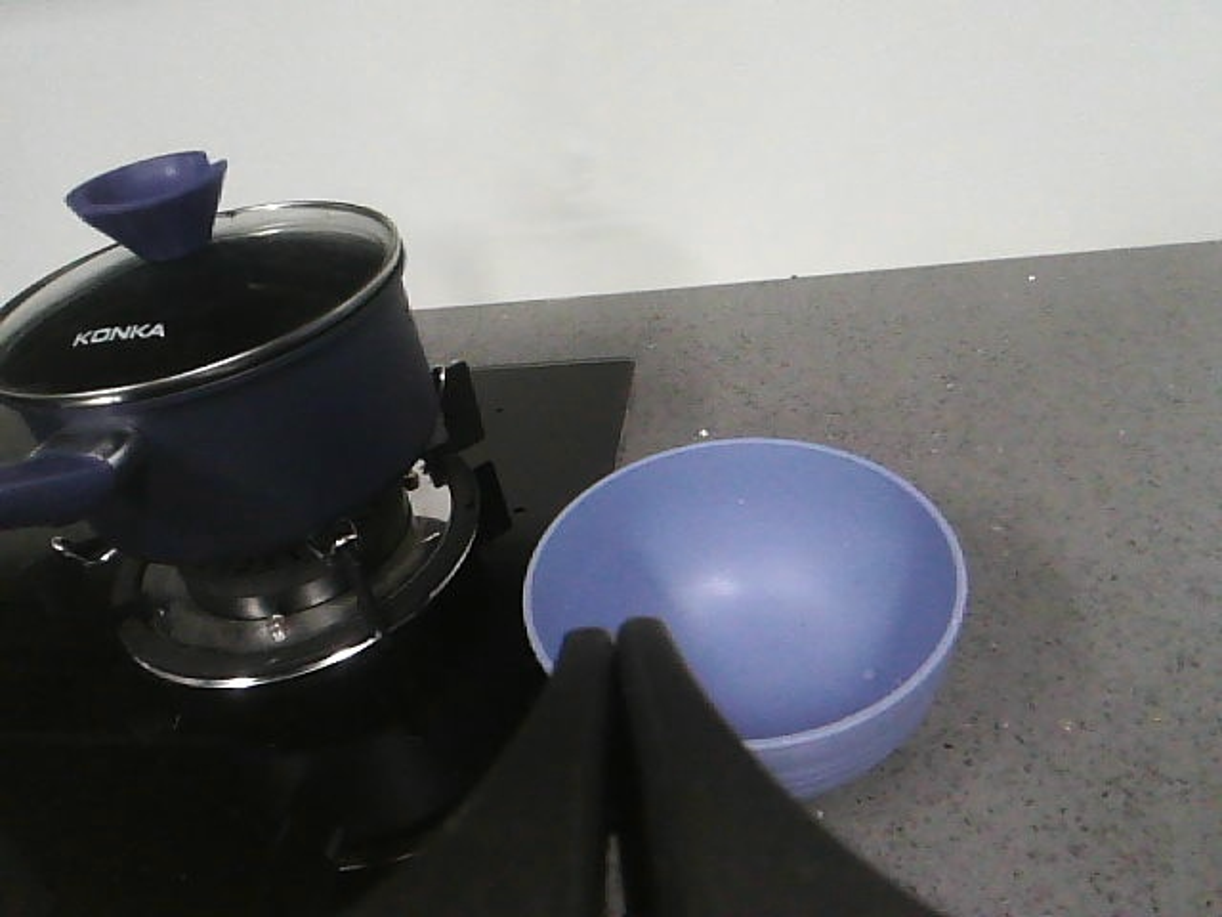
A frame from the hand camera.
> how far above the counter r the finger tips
around 20.4 centimeters
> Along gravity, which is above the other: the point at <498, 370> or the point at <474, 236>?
the point at <474, 236>
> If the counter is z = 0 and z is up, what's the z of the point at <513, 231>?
around 5.1 centimeters
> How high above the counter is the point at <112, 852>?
around 0.0 centimeters
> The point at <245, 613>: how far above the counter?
around 1.6 centimeters
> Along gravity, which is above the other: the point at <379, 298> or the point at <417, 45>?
the point at <417, 45>
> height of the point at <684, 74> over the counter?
around 14.3 centimeters
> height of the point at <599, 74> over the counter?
around 14.9 centimeters
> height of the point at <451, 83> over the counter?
around 15.4 centimeters
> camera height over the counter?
around 29.7 centimeters
